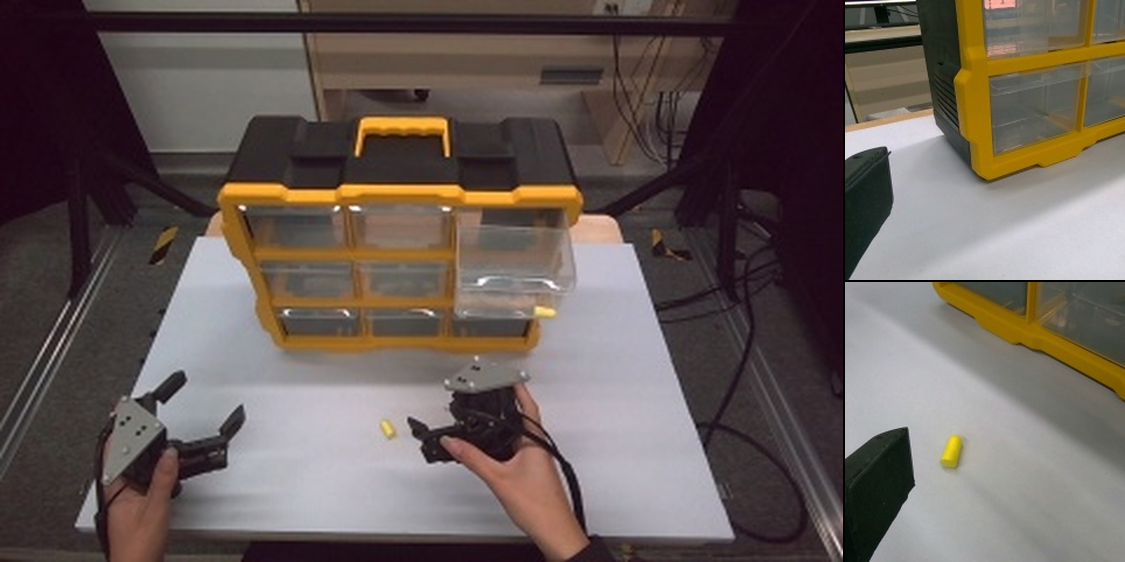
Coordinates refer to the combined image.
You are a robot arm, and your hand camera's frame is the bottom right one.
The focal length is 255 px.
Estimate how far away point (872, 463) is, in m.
0.068
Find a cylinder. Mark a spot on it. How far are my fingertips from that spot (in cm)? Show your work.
Where the fingertips would meet: at (1020, 436), depth ≈ 11.2 cm
Cylinder: at (951, 451), depth ≈ 18.4 cm
Ahead = object depth − fingertip depth = 18.4 − 11.2 = 7.2 cm
Right of the fingertips ≈ -4.4 cm
Down from the fingertips ≈ 1.5 cm
Distance = √(ahead² + right² + down²) = √(7.2² + (-4.4)² + 1.5²) = 8.6 cm
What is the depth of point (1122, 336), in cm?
18.8
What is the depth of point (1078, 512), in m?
0.165
